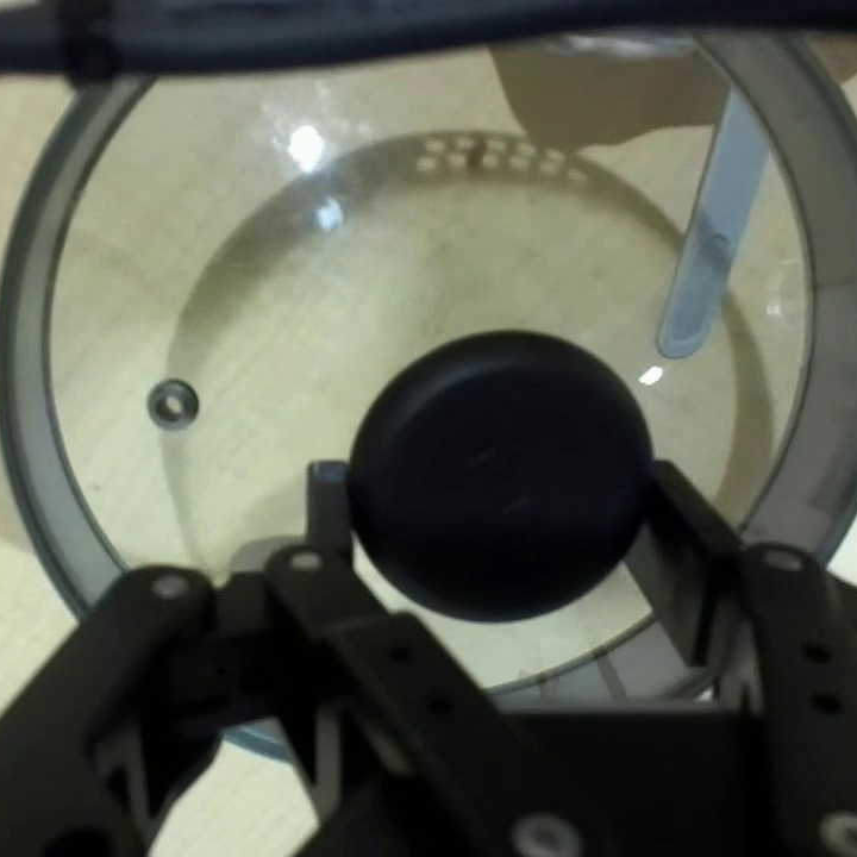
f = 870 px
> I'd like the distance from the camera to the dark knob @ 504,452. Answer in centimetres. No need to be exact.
15 cm
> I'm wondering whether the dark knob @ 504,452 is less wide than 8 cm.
yes
